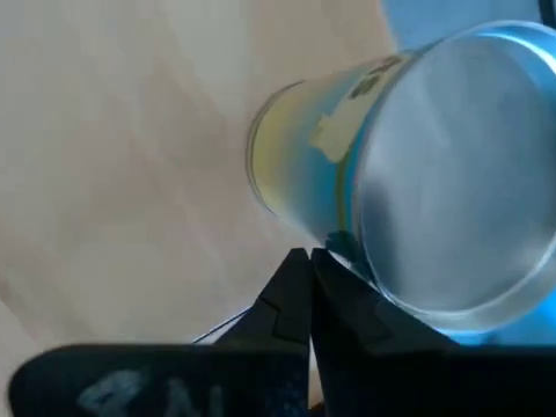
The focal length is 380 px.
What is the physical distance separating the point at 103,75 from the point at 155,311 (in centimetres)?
10.1

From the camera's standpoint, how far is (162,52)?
0.144 metres

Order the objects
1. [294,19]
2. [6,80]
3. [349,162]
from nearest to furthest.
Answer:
[349,162], [6,80], [294,19]

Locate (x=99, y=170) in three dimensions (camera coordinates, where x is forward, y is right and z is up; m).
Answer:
(0.146, -0.072, 0.015)

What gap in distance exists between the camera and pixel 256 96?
159 mm

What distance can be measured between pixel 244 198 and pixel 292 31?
0.074m

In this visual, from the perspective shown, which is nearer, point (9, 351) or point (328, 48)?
point (328, 48)

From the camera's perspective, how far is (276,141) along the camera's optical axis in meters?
0.138

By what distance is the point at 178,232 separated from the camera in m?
0.161

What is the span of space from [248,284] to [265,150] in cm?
6.6

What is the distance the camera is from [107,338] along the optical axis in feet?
0.533

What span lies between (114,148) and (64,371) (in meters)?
0.129

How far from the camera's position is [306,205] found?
0.118 metres

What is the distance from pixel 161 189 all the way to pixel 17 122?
0.058 metres

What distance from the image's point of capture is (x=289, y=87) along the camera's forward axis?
0.526 feet

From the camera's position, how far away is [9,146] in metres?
0.135

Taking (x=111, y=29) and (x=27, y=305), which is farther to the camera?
(x=27, y=305)

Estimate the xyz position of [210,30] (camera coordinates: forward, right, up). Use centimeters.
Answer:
(14.8, -2.7, 7.1)

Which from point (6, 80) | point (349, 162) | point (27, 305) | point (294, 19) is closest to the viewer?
point (349, 162)

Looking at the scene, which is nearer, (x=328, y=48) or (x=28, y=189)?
(x=28, y=189)

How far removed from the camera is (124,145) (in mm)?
147

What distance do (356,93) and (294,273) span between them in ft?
0.166

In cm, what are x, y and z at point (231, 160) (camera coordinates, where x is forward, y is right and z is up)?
(16.1, -2.0, 2.1)
